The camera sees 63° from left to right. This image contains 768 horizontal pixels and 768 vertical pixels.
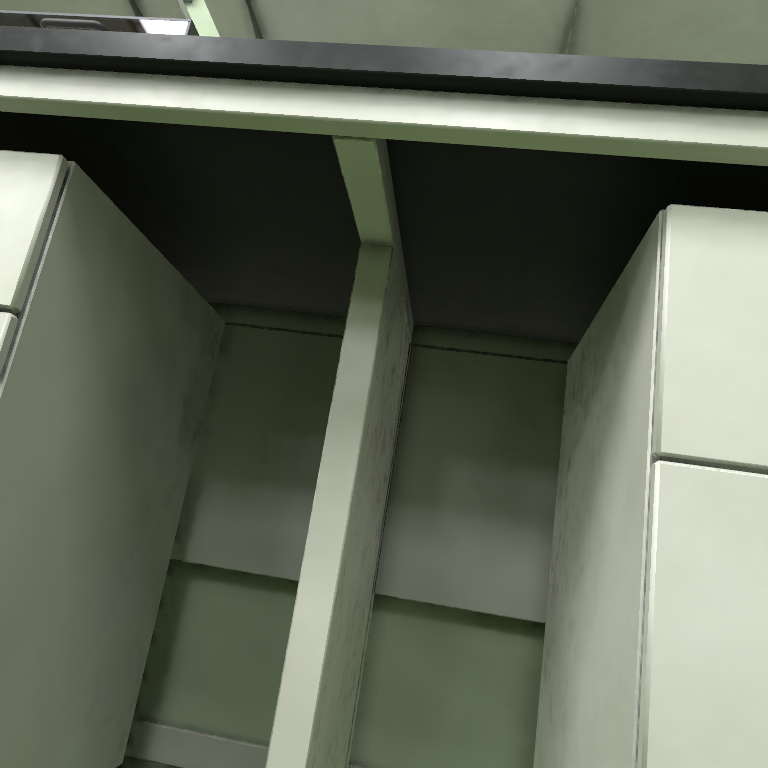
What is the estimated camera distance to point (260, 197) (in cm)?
83.0

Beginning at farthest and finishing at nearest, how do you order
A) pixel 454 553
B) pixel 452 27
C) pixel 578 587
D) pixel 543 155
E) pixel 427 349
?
pixel 452 27 → pixel 427 349 → pixel 454 553 → pixel 578 587 → pixel 543 155

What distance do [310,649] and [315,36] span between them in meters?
1.231

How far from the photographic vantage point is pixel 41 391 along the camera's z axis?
0.673 meters

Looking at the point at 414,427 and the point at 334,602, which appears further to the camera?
the point at 414,427

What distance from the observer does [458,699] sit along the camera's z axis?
1074 mm

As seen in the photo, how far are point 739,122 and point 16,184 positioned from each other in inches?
27.79

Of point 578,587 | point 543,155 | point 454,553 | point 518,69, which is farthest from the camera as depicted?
point 454,553

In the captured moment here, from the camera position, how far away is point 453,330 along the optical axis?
46.84 inches

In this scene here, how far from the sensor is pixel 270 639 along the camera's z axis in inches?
44.52

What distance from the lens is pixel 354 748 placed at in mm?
1070

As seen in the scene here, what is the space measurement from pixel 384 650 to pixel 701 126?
0.935 metres

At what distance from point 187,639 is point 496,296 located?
826 mm

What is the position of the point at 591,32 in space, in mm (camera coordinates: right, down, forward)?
(407, -689, 1228)

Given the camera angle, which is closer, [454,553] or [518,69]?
[518,69]

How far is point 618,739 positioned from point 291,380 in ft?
2.713

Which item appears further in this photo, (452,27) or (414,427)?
(452,27)

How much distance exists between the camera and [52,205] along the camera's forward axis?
2.156ft

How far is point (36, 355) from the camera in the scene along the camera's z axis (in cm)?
65.9

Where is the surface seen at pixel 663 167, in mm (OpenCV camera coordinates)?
(288, -223, 644)

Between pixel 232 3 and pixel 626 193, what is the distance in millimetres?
1015

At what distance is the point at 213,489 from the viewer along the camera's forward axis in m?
1.153

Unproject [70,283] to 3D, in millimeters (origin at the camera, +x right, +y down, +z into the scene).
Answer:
(-350, -112, 699)
